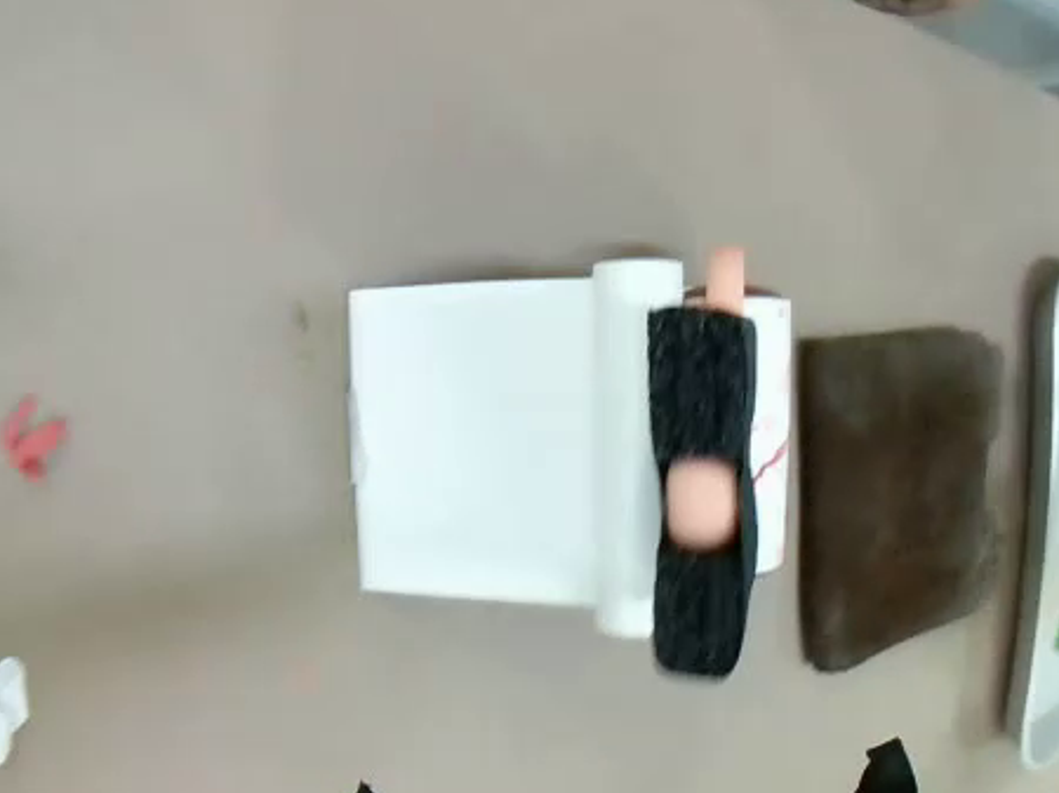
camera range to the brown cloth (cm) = 43.3
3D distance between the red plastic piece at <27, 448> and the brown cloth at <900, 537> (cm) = 40.6
